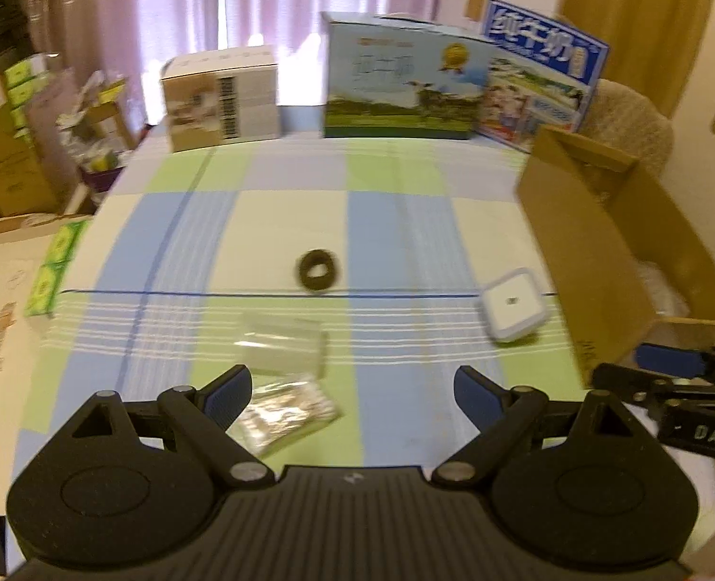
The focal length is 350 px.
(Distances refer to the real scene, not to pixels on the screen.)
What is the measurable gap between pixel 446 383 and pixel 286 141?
0.435 meters

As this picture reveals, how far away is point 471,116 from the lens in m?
0.551

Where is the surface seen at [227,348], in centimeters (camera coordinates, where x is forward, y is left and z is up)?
(30.6, 11.8, -5.3)

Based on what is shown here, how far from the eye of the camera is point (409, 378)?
307mm

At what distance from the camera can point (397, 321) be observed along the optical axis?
0.345m

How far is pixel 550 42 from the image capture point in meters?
0.423

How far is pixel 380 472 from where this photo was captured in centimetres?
6.1

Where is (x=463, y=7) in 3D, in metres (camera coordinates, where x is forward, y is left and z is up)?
(0.849, -0.351, 0.924)

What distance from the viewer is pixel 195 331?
31.2 centimetres

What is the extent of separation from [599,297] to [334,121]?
0.451 meters

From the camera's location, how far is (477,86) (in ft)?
1.645

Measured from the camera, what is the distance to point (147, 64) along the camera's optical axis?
1074mm

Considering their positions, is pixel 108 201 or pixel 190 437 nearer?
pixel 190 437

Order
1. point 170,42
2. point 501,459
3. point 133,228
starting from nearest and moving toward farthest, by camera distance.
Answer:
point 501,459
point 133,228
point 170,42

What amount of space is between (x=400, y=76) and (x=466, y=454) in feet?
1.793

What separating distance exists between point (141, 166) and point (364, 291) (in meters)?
0.411

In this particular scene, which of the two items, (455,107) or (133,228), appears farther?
(455,107)

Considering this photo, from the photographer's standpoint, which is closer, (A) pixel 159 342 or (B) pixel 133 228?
(A) pixel 159 342

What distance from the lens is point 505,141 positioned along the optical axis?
1.986 feet

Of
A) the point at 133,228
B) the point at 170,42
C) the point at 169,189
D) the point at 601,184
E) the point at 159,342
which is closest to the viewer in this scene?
the point at 159,342

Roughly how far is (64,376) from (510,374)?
0.444 m

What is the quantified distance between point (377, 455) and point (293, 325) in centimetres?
14.2

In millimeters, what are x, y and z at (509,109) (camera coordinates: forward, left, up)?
(556, -284, 336)
